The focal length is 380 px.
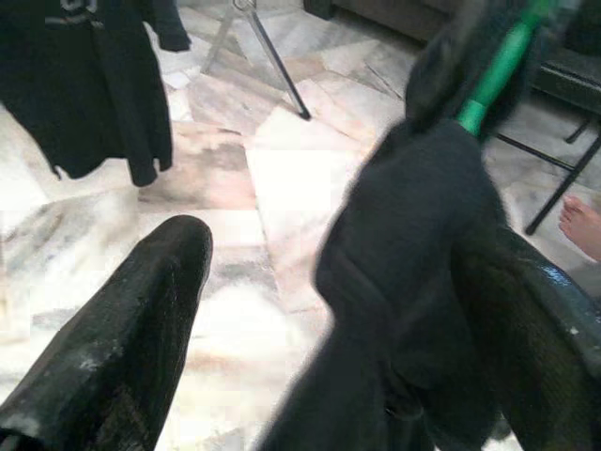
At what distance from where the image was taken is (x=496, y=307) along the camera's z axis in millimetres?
76

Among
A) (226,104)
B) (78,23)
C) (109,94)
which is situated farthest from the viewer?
(226,104)

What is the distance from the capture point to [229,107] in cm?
115.5

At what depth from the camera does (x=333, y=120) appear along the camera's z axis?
1.151 metres

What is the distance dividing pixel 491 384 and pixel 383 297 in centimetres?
3.4

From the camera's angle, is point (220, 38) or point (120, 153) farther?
point (220, 38)

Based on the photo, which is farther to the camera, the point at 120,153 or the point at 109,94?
the point at 120,153

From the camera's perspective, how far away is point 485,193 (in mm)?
102

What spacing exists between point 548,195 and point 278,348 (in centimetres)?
83.2

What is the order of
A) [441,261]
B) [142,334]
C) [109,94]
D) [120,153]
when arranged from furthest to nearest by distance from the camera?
1. [120,153]
2. [109,94]
3. [441,261]
4. [142,334]

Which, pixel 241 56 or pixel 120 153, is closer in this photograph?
pixel 120 153

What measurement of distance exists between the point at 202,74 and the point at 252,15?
1.055 feet

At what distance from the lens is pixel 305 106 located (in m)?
1.176

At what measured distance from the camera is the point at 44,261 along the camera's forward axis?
860 millimetres

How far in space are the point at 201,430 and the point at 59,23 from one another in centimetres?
73.3

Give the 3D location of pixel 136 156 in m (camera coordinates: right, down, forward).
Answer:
(-0.345, -0.151, 0.784)

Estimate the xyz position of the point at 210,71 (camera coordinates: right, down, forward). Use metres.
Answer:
(-0.301, -0.522, 1.247)

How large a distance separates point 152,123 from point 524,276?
79.5 cm

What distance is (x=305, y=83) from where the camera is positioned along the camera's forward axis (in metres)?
1.233

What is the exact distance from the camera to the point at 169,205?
3.143 ft

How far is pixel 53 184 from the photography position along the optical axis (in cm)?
97.6

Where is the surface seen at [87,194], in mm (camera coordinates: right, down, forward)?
(-552, -89, 966)

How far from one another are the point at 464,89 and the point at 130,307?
0.384 ft
